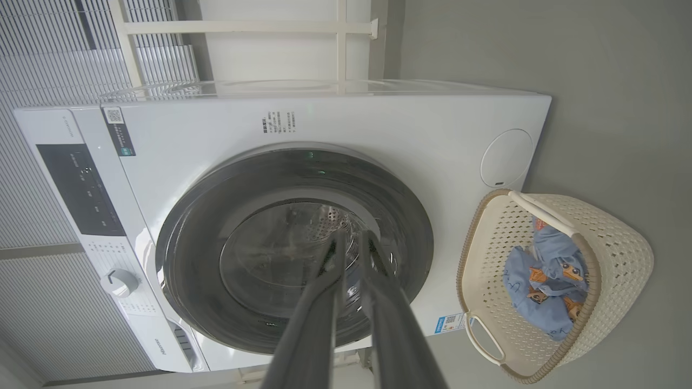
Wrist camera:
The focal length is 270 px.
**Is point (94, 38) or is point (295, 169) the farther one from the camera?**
point (94, 38)

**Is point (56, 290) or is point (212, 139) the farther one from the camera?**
point (56, 290)

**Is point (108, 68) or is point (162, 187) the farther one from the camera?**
point (108, 68)

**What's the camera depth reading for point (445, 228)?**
53.4 centimeters

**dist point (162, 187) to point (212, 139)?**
11.0 centimeters

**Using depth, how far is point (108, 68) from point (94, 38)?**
11.6 centimeters

